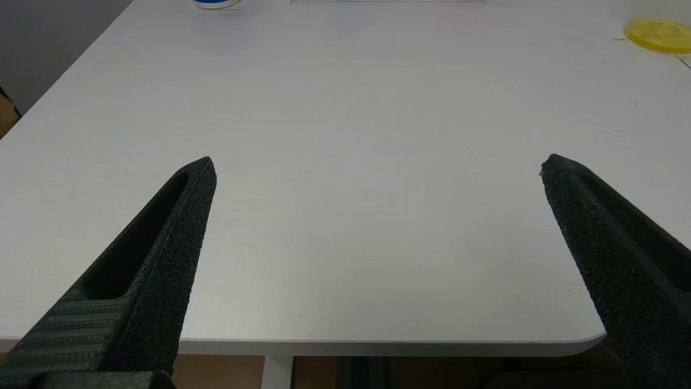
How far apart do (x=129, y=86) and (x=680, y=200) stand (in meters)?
0.449

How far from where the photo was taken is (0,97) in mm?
1660

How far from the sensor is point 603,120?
13.16 inches

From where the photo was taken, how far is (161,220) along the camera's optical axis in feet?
0.310

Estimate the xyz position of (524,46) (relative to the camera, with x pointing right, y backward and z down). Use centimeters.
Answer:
(18.5, -42.0, -15.3)

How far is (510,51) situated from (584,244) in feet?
1.204

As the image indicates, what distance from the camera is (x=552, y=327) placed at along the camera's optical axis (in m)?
0.218

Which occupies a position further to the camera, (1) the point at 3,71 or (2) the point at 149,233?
(1) the point at 3,71

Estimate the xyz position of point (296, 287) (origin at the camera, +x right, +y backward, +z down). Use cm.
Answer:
(-2.7, -23.8, 5.2)

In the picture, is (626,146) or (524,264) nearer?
(524,264)

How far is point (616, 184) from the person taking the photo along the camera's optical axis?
286mm

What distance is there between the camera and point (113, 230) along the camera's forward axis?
0.269 m

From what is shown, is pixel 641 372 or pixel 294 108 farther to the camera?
pixel 294 108

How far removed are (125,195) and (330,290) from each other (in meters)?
0.163

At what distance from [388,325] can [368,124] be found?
16.9 centimetres

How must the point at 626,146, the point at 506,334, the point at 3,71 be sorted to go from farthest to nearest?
the point at 3,71 > the point at 626,146 > the point at 506,334

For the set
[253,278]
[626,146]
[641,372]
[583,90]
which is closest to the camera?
[641,372]

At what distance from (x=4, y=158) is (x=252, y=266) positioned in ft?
0.747

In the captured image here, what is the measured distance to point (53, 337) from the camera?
0.221ft

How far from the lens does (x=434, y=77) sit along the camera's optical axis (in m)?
0.382

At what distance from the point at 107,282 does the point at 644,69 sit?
471mm

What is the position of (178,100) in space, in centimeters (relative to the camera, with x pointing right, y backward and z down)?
(-14.6, -36.2, -8.2)

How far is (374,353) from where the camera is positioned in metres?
0.219
